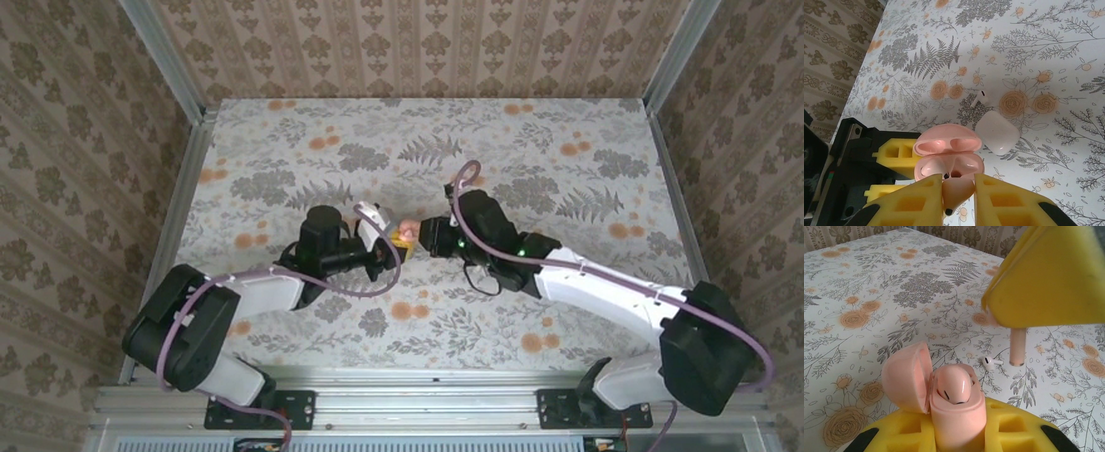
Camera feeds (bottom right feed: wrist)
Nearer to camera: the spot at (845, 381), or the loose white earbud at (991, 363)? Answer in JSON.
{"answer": "spot at (845, 381)"}
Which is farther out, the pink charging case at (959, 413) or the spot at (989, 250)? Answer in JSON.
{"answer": "spot at (989, 250)"}
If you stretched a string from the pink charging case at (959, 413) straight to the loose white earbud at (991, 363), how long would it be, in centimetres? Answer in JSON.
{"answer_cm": 20.5}
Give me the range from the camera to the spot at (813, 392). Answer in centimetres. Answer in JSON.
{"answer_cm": 20.4}
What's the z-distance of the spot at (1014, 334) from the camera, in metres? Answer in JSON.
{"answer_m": 0.072}
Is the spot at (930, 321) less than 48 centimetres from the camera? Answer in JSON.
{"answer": true}
